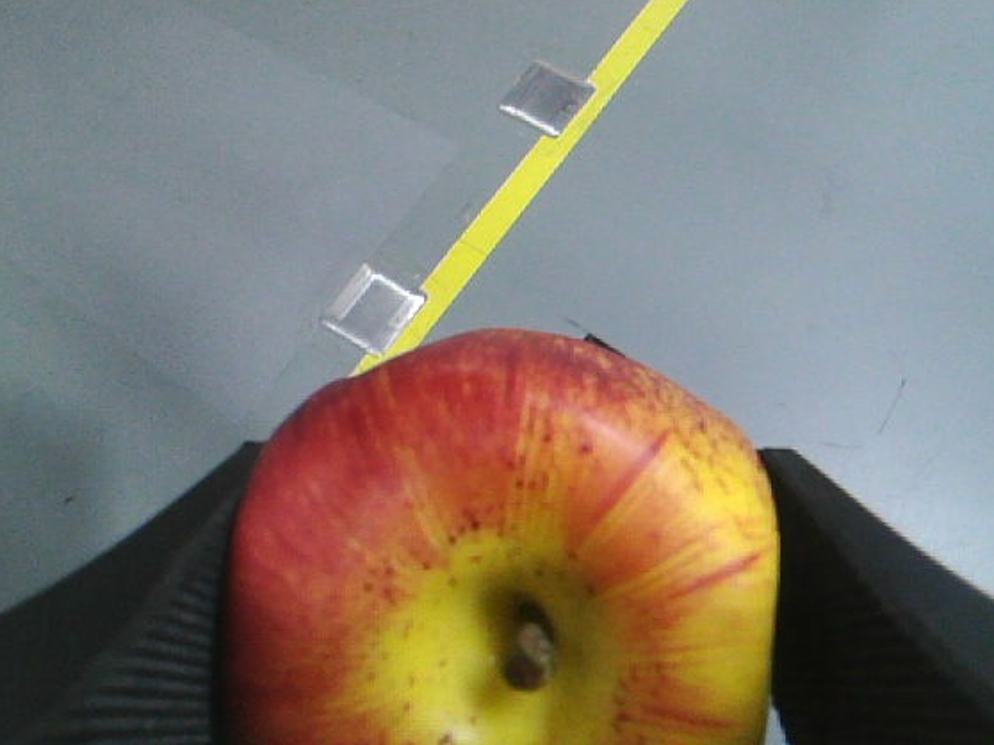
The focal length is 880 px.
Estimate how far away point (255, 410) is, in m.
1.209
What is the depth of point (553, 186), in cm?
133.2
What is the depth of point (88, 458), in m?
1.203
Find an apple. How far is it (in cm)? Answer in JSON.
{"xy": [503, 540], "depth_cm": 9.6}
